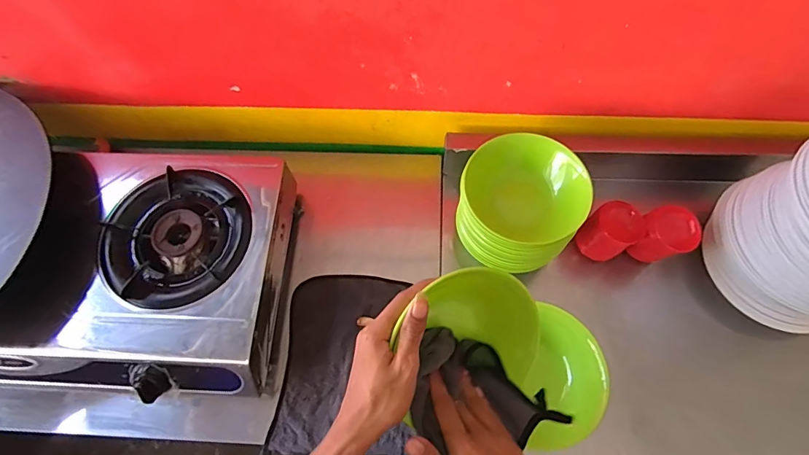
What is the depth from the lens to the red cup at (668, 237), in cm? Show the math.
Edges: (625, 250), (702, 229)
Actual span parallel to the image plane ~ 12.4 cm
Apparent span = sqrt((702 - 625)**2 + (250 - 229)**2) = 80 px
Focal length ~ 430 px
Depth = focal length * actual span / apparent span = 430 * 12.4 / 80 = 66.7 cm
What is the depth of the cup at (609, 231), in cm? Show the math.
Edges: (582, 255), (634, 207)
Actual span parallel to the image plane ~ 11.4 cm
Apparent span = sqrt((634 - 582)**2 + (255 - 207)**2) = 71 px
Depth = focal length * actual span / apparent span = 430 * 11.4 / 71 = 69.0 cm
